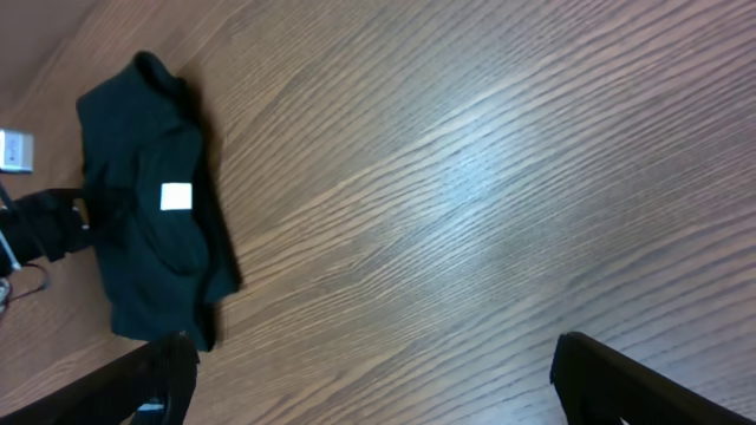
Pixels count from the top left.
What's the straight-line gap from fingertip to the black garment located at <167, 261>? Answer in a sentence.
The black garment located at <167, 261> is 40.7 cm away.

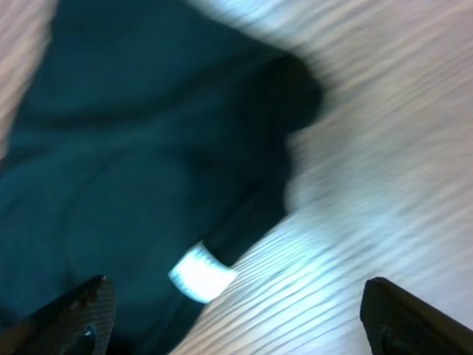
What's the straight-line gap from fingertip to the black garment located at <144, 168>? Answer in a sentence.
The black garment located at <144, 168> is 15.7 cm away.

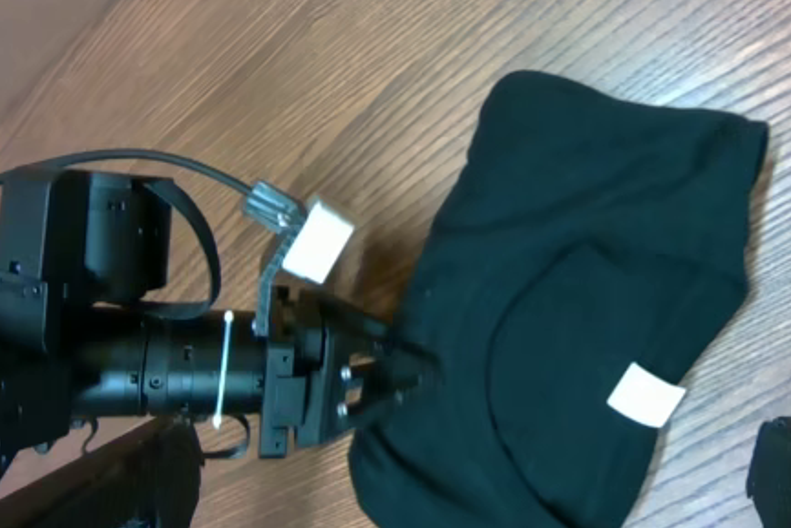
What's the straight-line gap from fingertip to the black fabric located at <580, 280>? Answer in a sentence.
The black fabric located at <580, 280> is 25.8 cm away.

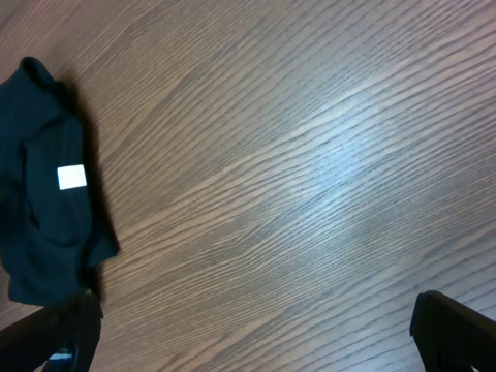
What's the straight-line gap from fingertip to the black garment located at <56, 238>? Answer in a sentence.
The black garment located at <56, 238> is 42.0 cm away.

